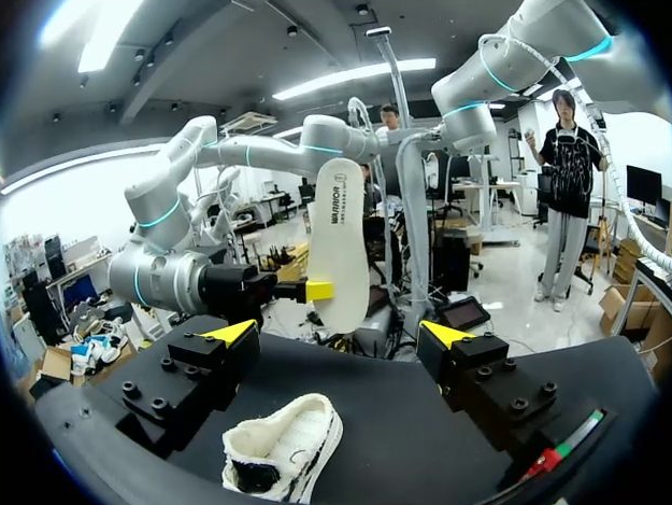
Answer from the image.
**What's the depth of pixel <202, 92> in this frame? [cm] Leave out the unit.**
296.3

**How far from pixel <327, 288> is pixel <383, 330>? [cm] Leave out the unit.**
91.9

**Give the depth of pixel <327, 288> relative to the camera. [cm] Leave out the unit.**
30.2

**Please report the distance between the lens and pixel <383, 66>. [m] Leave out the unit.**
2.304

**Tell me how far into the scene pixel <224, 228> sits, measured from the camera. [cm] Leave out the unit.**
176.9

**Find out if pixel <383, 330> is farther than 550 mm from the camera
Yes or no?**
yes

